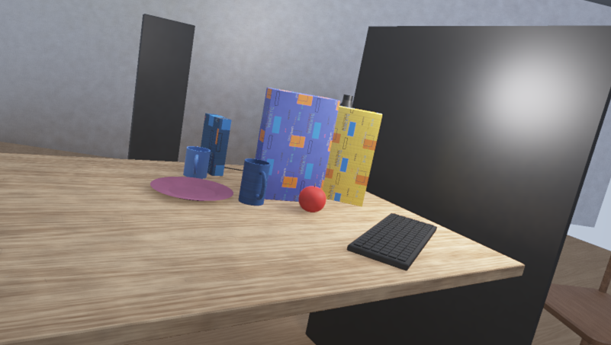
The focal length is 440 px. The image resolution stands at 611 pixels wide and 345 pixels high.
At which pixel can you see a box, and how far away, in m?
(295,141), 1.171 m

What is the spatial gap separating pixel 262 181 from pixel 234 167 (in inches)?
16.29

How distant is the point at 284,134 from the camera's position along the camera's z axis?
1155 millimetres

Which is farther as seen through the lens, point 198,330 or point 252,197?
point 252,197

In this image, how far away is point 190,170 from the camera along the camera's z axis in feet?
4.116

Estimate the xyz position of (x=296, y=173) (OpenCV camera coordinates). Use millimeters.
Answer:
(-25, 2, 1196)

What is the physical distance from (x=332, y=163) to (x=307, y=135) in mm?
151

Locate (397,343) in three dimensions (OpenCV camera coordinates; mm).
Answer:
(320, 596, 1526)

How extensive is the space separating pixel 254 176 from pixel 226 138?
27.9 cm

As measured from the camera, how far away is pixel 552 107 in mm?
1129

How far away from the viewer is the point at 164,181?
113.0 cm

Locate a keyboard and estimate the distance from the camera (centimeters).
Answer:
(393, 241), 98.8 centimeters

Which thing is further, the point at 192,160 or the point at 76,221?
the point at 192,160

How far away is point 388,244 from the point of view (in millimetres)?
955

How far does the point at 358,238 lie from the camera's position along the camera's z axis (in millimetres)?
967

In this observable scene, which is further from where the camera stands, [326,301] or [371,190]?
[371,190]

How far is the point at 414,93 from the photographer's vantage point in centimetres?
150.6

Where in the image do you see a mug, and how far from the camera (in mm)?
(196,162), 1215 mm

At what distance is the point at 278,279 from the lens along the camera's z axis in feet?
2.402

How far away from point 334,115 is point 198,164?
41.2 centimetres
